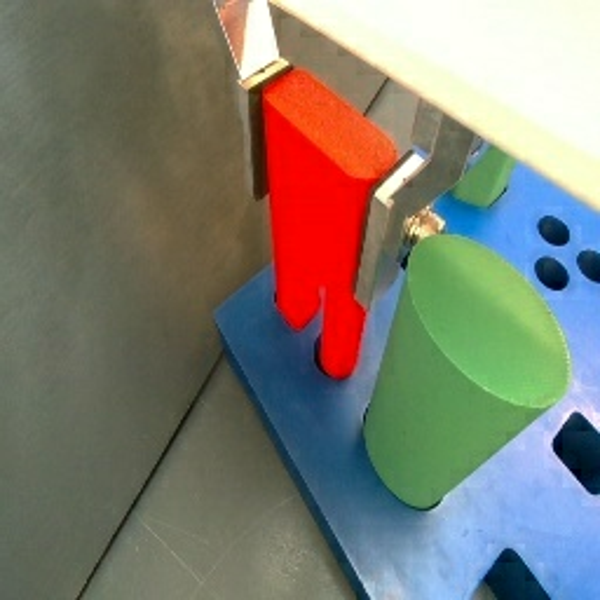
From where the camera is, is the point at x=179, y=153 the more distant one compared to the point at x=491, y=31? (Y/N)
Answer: Y.
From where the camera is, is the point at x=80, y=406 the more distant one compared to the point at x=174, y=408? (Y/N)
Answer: N.
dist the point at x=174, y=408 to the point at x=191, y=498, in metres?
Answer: 0.042 m.
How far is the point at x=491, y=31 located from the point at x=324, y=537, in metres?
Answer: 0.197 m.
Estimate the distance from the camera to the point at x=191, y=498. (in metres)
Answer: 0.220 m.
